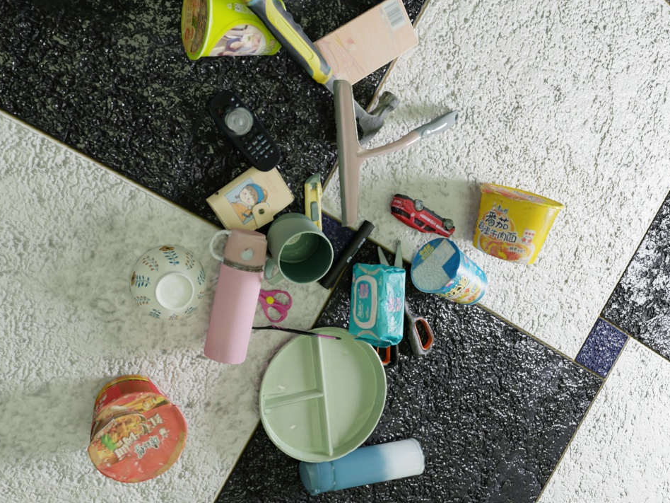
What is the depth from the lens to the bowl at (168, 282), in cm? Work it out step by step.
Edges: (130, 282), (206, 282)
Actual size across the line of sight ≈ 11.3 cm
Apparent size = 206 - 130 = 76 px
Focal length ≈ 650 px
Distance = focal length · actual size / apparent size = 650 · 11.3 / 76 = 96.6 cm
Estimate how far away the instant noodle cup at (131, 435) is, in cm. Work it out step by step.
Edges: (137, 374), (137, 482)
Actual size across the line of sight ≈ 15.8 cm
Apparent size = 482 - 374 = 108 px
Distance = focal length · actual size / apparent size = 650 · 15.8 / 108 = 95.1 cm
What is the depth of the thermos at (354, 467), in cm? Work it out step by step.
Edges: (301, 479), (423, 455)
Actual size across the line of sight ≈ 21.9 cm
Apparent size = √((423 - 301)² + (479 - 455)²) = 124 px
Distance = focal length · actual size / apparent size = 650 · 21.9 / 124 = 114.8 cm
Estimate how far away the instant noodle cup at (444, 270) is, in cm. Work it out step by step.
Edges: (420, 248), (476, 302)
Actual size across the line of sight ≈ 13.3 cm
Apparent size = √((476 - 420)² + (302 - 248)²) = 78 px
Distance = focal length · actual size / apparent size = 650 · 13.3 / 78 = 110.8 cm
